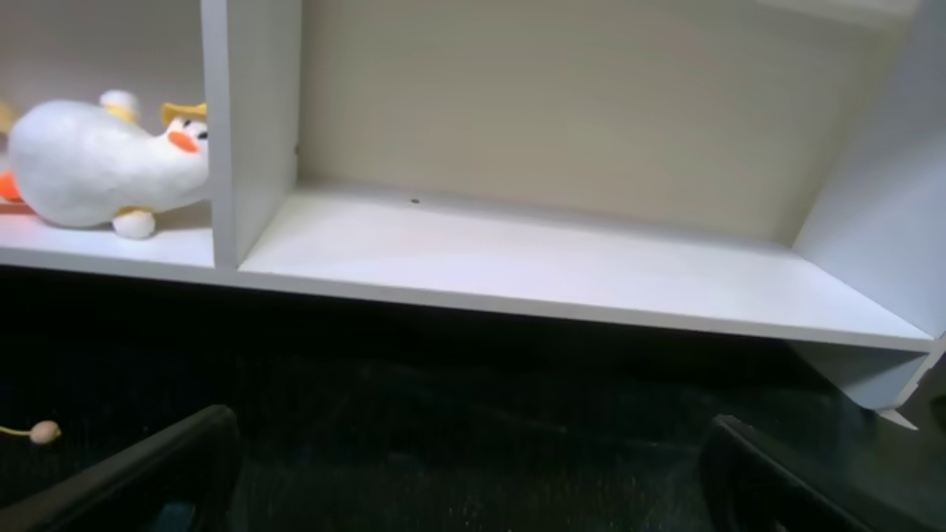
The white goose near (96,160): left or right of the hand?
Looks like left.
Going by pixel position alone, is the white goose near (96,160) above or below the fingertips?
In the picture, the white goose near (96,160) is above the fingertips.
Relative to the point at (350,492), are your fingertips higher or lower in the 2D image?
In the 2D image, the fingertips appear higher than the point at (350,492).
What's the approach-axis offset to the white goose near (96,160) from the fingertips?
That'd be 195 mm.
